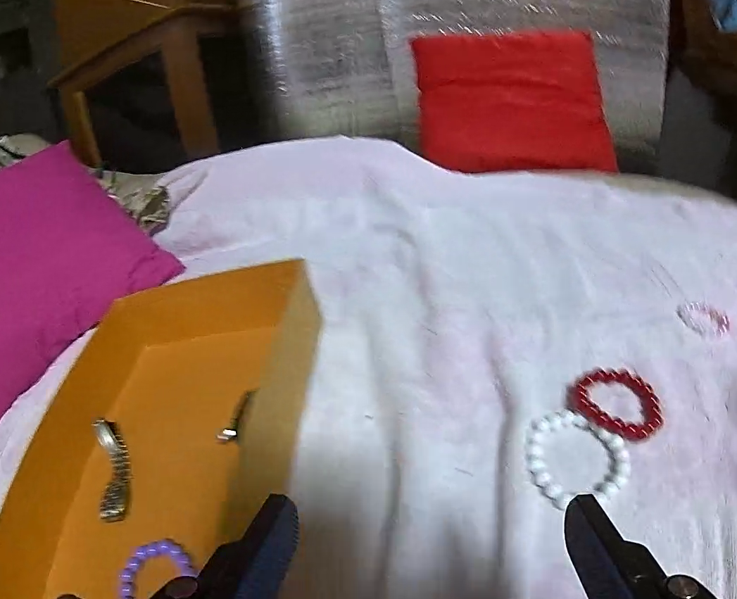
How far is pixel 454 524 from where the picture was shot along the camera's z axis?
7.75 inches

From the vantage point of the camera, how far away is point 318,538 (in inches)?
8.12

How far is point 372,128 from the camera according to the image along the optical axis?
105.2cm

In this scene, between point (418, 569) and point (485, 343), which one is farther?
point (485, 343)

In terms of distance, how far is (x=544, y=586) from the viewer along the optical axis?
0.514 feet

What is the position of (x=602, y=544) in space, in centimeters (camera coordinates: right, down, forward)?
(4.9, 5.0, 7.0)

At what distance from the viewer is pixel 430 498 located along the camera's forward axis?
21.3 cm

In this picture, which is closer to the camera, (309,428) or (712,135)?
(309,428)

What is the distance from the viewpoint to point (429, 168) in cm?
67.1

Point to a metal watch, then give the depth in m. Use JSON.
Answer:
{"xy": [113, 502], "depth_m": 0.236}

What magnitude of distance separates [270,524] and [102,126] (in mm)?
1174

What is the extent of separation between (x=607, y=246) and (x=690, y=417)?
23.7cm

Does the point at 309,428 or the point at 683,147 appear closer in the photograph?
the point at 309,428

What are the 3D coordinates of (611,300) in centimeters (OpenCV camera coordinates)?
(20.1, -0.6, 32.3)

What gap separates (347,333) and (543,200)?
0.346m

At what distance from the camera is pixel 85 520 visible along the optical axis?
0.237 meters

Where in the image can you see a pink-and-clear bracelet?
[702,318]

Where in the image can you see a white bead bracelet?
(576, 461)

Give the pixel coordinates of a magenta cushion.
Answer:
(21, 278)

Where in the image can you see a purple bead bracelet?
(155, 566)

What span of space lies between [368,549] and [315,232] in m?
0.443

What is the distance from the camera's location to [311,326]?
328mm

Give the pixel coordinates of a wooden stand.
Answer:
[144,38]
